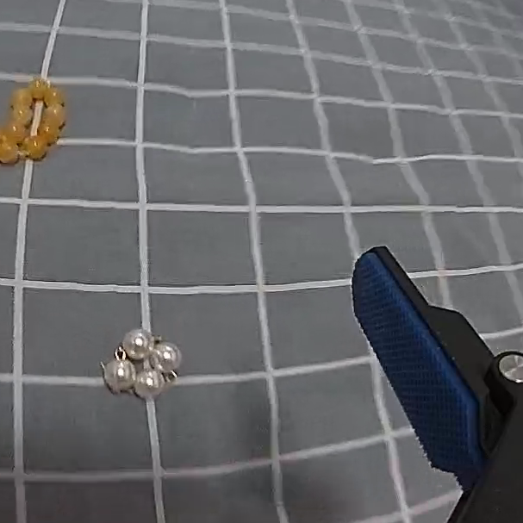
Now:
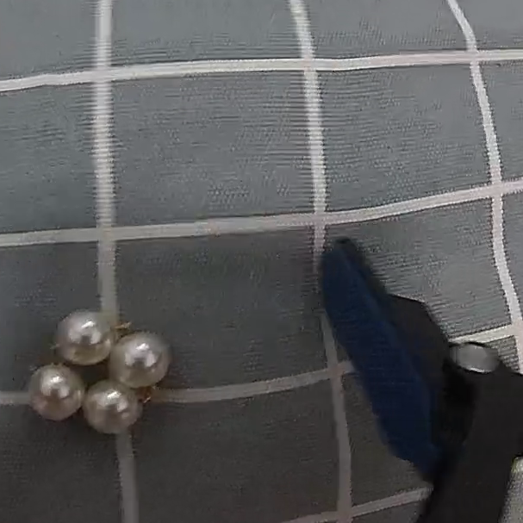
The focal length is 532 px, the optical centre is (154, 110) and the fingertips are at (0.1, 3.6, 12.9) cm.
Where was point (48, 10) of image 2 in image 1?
[107, 166]
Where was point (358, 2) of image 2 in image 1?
[282, 177]
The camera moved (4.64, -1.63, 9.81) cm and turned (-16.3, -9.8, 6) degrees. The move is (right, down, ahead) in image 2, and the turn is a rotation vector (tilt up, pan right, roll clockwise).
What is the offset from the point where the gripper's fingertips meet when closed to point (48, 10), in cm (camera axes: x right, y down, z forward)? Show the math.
Match in image 1: (107, 166)
Lens distortion: small
Corrected for the turn = (107, 166) rotated by (16.3, 9.8, -6) degrees = (197, 13)
Parallax in x = 197 − 48 = 149 px
Pixels from centre = 197 − 154 = 43 px
Depth = (focal length × move right − pixels from centre × move ahead) ÷ parallax = (532 × 4.64 − 43 × 9.81) ÷ 149 = (2468.48 − 421.83) ÷ 149 = 2046.65 ÷ 149 = 13.7 cm
Right of the camera = (x − centre x) × depth ÷ focal length = (48 − 154) × 13.7 ÷ 532 = -2.7 cm
Down from the camera = (y − centre y) × depth ÷ focal length = (10 − 110) × 13.7 ÷ 532 = -2.6 cm
From the fingertips = (right, down, depth) − fingertips = (-2.7, -2.6, 13.7) − (0.1, 3.6, 12.9) = (-2.8, -6.2, 0.8) cm
Between the fingers? no
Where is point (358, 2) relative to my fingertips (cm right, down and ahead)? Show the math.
Match in image 1: (282, 177)
Lens distortion: too large to triangulate
Depth ≈ 13.5 cm
Right of the camera ≈ 5.6 cm
Down from the camera ≈ -3.0 cm
From the fingertips = (right, down, depth) − fingertips = (5.6, -3.0, 13.5) − (0.1, 3.6, 12.9) = (5.5, -6.6, 0.6) cm
Between the fingers? no
